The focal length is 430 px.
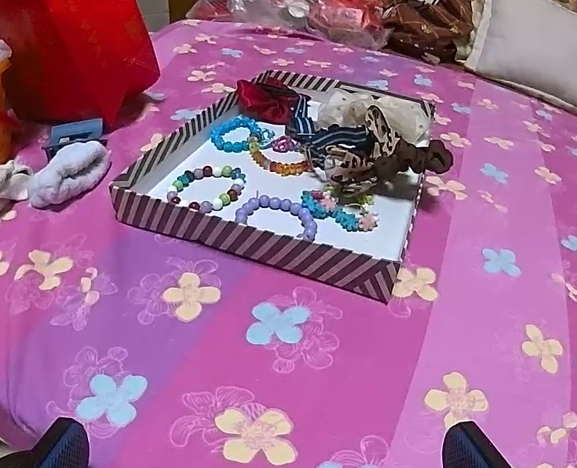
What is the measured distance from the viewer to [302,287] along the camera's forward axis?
0.950 feet

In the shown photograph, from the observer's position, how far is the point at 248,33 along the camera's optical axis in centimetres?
85.7

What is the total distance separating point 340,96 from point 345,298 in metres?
0.298

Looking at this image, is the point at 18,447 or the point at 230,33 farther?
the point at 230,33

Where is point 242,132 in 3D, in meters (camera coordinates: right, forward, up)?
(-0.049, 0.466, 0.114)

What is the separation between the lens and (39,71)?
0.409 meters

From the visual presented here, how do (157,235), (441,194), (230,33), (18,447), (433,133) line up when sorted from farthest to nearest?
1. (230,33)
2. (433,133)
3. (441,194)
4. (157,235)
5. (18,447)

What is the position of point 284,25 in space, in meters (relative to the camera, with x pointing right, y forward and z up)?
(-0.004, 0.939, 0.504)

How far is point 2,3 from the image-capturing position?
0.334 meters

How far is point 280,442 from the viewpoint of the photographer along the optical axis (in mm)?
201

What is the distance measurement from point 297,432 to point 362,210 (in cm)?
20.4

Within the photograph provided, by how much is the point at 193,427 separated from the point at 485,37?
3.655ft

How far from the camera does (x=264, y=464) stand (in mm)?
191

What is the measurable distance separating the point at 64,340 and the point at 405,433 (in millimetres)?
215

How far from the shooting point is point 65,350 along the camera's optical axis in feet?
0.767

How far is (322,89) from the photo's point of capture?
0.542 metres

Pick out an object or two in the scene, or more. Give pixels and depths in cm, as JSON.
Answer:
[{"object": "table", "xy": [340, 356], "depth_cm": 24.6}, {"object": "pillow", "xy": [541, 41], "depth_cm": 88.3}, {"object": "box", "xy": [263, 259], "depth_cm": 29.9}]

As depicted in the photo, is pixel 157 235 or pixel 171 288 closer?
pixel 171 288
